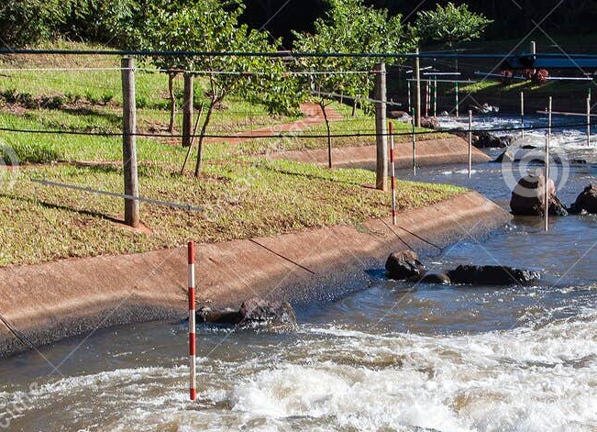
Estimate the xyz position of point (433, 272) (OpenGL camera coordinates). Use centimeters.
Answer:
(243, -102, -2270)

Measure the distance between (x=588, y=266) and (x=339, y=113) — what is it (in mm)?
22251

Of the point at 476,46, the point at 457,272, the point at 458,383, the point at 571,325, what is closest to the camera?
the point at 458,383

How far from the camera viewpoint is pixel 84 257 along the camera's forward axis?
19139 mm

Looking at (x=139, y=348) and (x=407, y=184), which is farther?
(x=407, y=184)

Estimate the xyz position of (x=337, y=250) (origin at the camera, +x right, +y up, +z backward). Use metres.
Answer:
(0.70, -0.63, -22.98)

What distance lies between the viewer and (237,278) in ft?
67.1

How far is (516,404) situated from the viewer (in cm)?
1384

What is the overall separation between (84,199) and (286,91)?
788 cm

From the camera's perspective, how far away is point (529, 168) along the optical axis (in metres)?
36.9

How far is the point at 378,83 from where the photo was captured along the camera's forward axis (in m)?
25.8

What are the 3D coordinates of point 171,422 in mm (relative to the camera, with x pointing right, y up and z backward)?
(-1372, -2222, -13644)

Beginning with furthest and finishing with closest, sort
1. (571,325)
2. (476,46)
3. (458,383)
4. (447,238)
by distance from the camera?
(476,46), (447,238), (571,325), (458,383)

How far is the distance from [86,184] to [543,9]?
6162 cm

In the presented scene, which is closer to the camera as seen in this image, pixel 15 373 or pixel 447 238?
pixel 15 373

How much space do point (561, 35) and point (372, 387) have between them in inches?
2585

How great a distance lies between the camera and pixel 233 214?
22.7m

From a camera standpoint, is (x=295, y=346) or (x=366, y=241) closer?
(x=295, y=346)

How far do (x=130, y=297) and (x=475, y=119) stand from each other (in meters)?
43.1

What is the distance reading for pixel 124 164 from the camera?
70.4 feet

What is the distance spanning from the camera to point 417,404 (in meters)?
14.0

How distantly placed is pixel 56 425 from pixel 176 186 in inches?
411

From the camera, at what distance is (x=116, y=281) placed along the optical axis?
19.0 m
